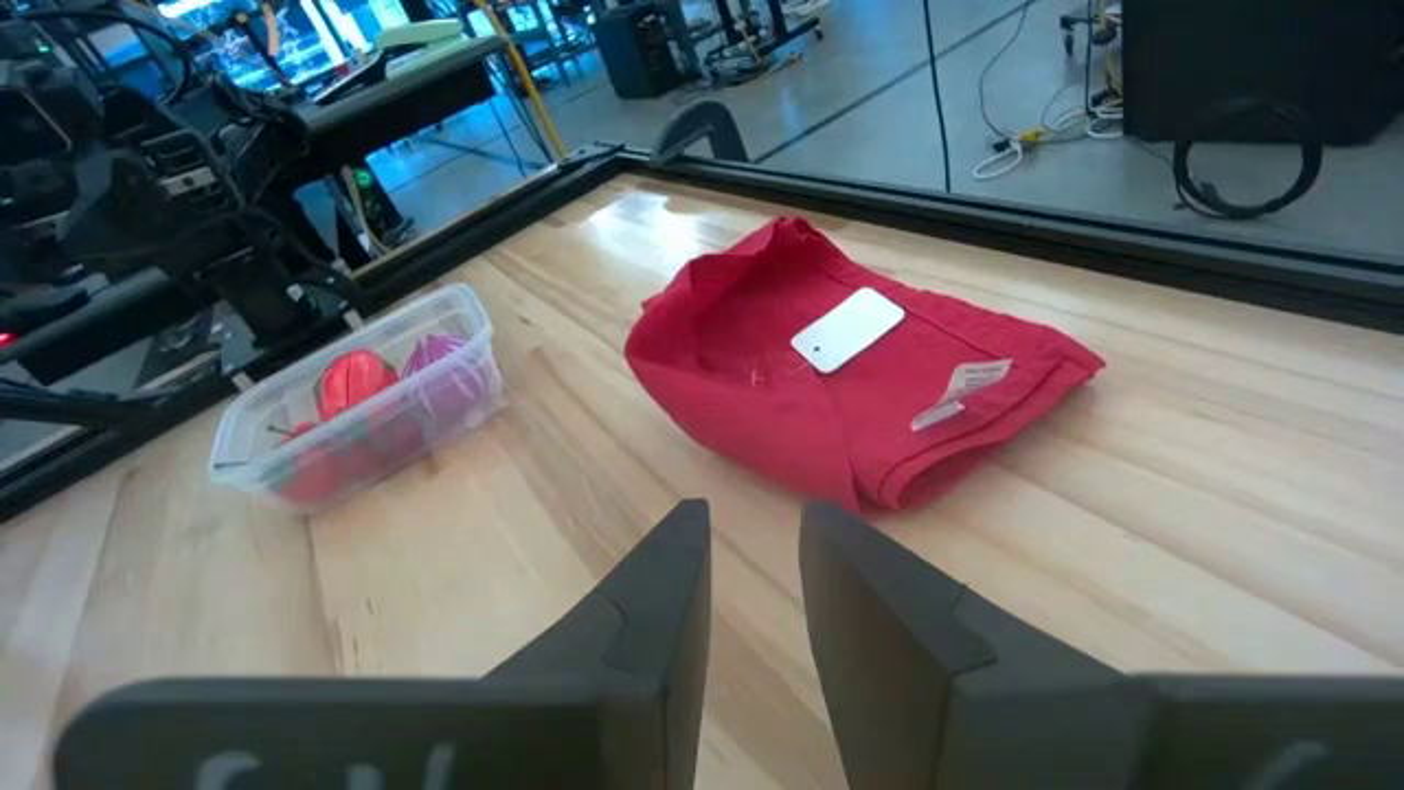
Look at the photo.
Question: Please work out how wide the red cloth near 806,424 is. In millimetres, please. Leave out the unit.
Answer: 162

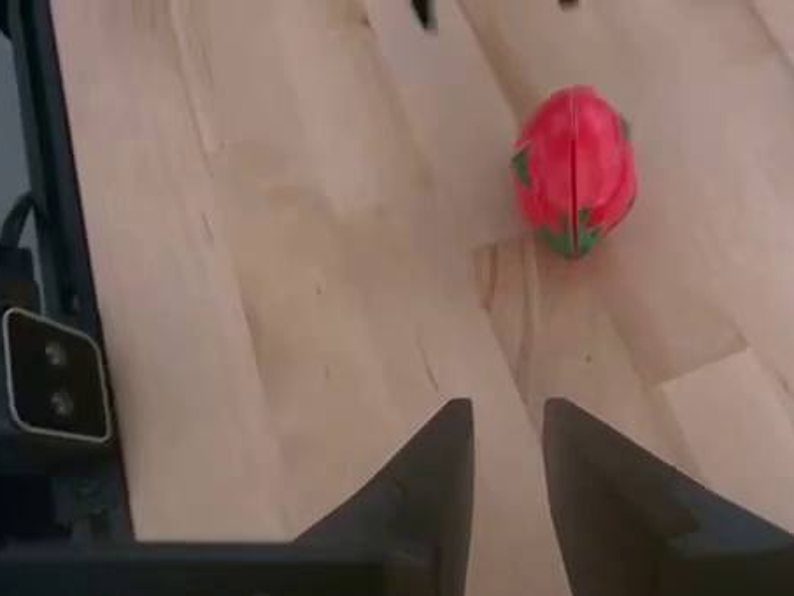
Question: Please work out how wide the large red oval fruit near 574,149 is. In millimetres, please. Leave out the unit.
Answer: 52

